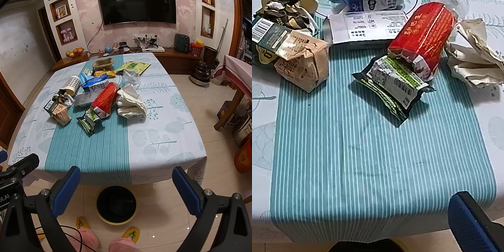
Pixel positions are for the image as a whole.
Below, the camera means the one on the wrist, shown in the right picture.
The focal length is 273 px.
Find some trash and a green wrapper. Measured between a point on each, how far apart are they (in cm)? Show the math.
Trash: pixel (370, 28), depth ≈ 33.2 cm
Green wrapper: pixel (395, 86), depth ≈ 29.5 cm
Difference in the image plane ≈ 8.1 cm
Depth difference = 33.2 - 29.5 = 3.7 cm
Distance = √(difference in the image plane² + depth difference²) = √(8.1² + 3.7²) = 8.9 cm
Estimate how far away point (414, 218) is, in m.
0.253
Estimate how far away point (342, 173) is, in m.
0.261
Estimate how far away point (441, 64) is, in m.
0.330
